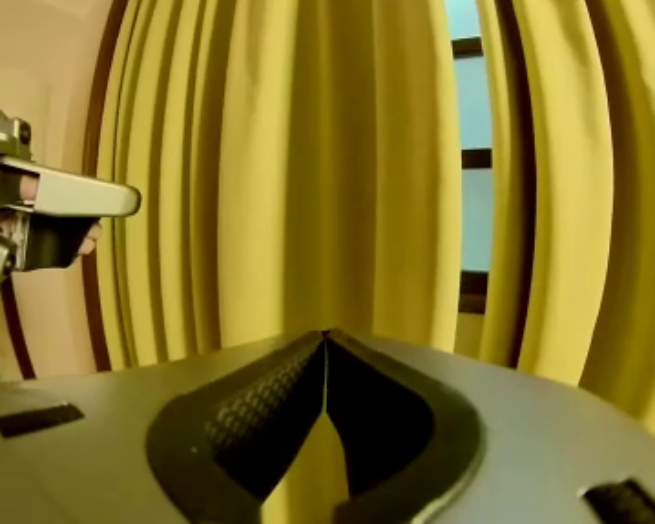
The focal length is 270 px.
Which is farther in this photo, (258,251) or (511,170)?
(258,251)

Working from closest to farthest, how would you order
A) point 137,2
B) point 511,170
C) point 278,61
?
point 511,170
point 278,61
point 137,2

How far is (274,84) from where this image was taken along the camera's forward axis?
17.07 inches

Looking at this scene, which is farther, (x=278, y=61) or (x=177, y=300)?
(x=177, y=300)

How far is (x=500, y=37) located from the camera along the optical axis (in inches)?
11.21

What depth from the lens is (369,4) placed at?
14.47 inches

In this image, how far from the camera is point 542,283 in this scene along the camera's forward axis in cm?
32.9

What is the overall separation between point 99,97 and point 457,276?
1250 mm

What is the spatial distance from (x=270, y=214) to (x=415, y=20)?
16.11 inches

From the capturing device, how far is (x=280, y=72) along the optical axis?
1.416 ft

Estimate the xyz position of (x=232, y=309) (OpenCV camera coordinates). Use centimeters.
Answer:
(-18.9, 10.0, 55.2)

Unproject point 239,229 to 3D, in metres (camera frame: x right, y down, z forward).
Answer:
(-0.166, -0.058, 0.508)

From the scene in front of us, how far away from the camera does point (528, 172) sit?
0.33 m

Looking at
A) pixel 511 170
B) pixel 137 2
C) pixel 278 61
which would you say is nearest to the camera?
pixel 511 170

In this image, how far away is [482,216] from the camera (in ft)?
1.74

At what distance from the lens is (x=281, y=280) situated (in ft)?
1.84

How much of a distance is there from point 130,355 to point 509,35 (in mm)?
1394

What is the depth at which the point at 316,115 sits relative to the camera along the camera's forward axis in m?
0.48

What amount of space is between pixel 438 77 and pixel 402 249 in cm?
24.0

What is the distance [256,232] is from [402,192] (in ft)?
0.91

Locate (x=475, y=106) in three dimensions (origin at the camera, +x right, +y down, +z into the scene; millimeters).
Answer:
(322, -314, 479)

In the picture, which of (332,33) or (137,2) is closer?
(332,33)

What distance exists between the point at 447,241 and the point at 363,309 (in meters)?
0.27
